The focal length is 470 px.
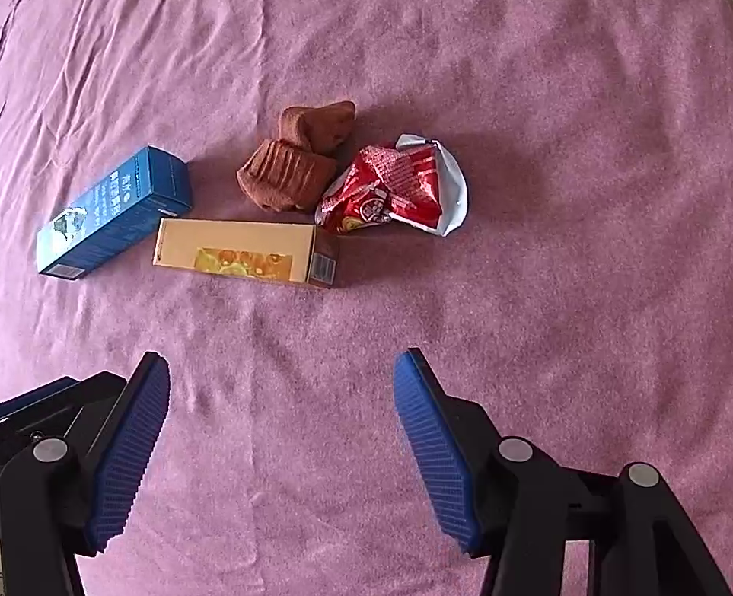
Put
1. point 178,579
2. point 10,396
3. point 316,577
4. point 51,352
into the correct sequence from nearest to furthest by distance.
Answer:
point 316,577 → point 178,579 → point 51,352 → point 10,396

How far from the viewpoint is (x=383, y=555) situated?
0.271 metres

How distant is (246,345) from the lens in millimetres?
321

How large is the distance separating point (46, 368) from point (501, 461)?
1.664ft

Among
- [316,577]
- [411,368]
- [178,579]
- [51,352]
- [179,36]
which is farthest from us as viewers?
[51,352]

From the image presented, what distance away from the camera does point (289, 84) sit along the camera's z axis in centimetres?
32.1

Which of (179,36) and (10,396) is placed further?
(10,396)

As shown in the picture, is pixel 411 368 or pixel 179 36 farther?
pixel 179 36

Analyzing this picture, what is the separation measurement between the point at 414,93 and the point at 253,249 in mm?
146

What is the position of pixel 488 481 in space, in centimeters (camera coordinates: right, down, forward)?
(2.4, 3.5, 8.2)

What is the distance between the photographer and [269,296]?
0.317m

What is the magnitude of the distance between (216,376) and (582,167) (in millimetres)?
287

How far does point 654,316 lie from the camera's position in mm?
230

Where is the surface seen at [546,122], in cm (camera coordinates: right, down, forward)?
(11.3, -10.1, 25.6)

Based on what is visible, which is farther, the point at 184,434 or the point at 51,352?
the point at 51,352

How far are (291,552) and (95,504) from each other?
0.904ft

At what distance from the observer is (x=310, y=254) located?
0.878 feet

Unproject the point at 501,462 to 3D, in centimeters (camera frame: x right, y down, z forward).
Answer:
(2.6, 3.1, 8.3)

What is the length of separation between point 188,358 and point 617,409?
30.1 centimetres

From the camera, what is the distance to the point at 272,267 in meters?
0.274

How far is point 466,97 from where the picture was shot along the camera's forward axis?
0.895 feet

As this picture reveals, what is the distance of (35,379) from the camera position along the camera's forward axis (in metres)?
0.434

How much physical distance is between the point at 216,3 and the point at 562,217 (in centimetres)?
35.7
